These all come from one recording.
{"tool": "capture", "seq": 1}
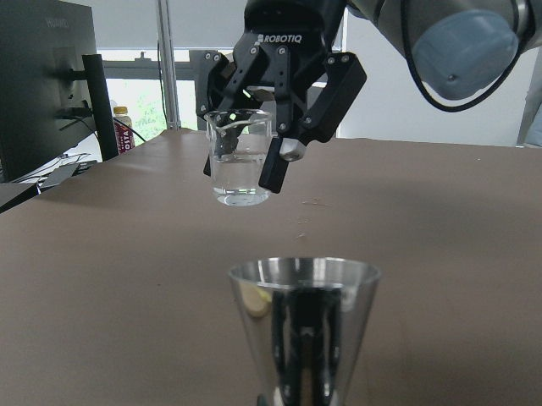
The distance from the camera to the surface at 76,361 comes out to 35 cm.
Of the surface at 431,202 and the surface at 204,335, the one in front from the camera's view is the surface at 204,335.
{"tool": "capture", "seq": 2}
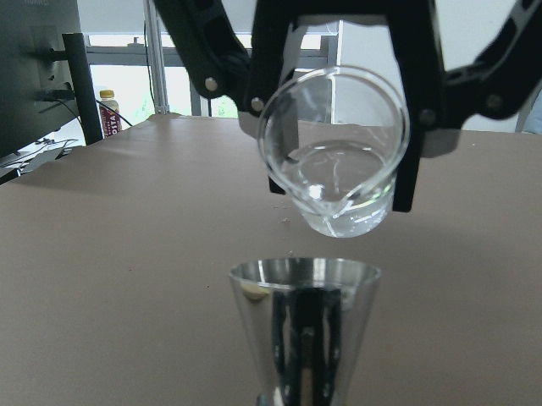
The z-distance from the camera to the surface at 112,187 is 66 cm.
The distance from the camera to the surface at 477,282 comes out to 42 cm.
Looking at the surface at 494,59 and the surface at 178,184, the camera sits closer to the surface at 494,59.
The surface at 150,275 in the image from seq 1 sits 48 cm from the camera.
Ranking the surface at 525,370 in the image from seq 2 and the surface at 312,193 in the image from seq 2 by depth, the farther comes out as the surface at 525,370 in the image from seq 2.
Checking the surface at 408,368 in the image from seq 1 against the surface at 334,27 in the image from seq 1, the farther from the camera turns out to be the surface at 408,368 in the image from seq 1.
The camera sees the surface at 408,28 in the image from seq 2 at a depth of 12 cm.
